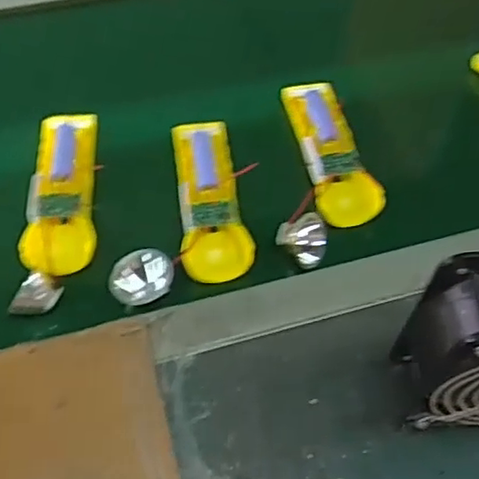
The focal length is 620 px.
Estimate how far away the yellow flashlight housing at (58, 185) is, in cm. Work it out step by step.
Endpoints: (58, 114), (57, 276)
True span ≈ 13.5 cm
Apparent span = sqrt((58 - 57)^2 + (276 - 114)^2) = 162 px
Distance = focal length * true span / apparent span = 620 * 13.5 / 162 = 51.7 cm
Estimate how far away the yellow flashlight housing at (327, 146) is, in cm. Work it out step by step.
Endpoints: (293, 86), (363, 224)
True span ≈ 13.6 cm
Apparent span = sqrt((363 - 293)^2 + (224 - 86)^2) = 155 px
Distance = focal length * true span / apparent span = 620 * 13.6 / 155 = 54.4 cm
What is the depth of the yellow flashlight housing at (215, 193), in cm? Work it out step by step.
Endpoints: (206, 122), (221, 283)
True span ≈ 13.6 cm
Apparent span = sqrt((221 - 206)^2 + (283 - 122)^2) = 162 px
Distance = focal length * true span / apparent span = 620 * 13.6 / 162 = 52.0 cm
